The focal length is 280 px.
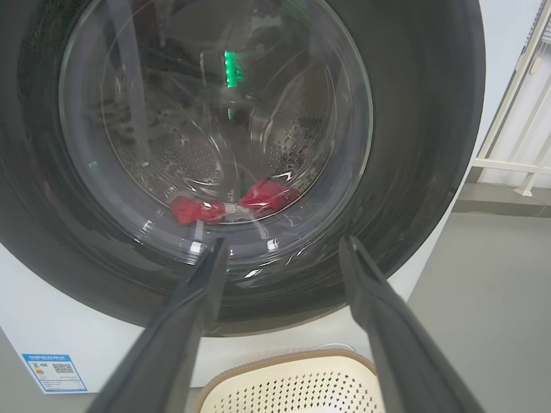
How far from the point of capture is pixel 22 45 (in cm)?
23.1

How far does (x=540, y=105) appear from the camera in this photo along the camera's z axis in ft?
4.437

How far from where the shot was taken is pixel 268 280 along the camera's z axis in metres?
0.377

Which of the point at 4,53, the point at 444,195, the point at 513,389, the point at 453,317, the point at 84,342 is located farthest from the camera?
the point at 453,317

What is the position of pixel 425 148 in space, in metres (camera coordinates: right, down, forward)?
(0.154, -0.059, 0.286)

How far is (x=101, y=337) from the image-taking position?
1.338 feet

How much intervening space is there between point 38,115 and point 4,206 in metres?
0.095

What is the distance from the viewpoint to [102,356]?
0.428 m

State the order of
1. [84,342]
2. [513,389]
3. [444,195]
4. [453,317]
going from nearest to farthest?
[444,195] < [84,342] < [513,389] < [453,317]

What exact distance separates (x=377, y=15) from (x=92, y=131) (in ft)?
0.991

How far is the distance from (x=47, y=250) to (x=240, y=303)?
8.97 inches

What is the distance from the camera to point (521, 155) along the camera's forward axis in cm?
152.3

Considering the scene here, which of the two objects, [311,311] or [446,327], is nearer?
[311,311]

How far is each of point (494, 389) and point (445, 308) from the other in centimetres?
24.9

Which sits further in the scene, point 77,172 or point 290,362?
point 290,362

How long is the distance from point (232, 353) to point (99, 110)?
403 millimetres

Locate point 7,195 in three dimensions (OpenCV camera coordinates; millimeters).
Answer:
(-259, -11, 270)

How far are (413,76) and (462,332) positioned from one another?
755 mm

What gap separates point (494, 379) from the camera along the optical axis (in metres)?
0.598

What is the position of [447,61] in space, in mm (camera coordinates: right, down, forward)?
(152, -128, 245)

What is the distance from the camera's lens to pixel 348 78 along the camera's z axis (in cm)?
29.5

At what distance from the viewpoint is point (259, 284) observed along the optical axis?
0.377m
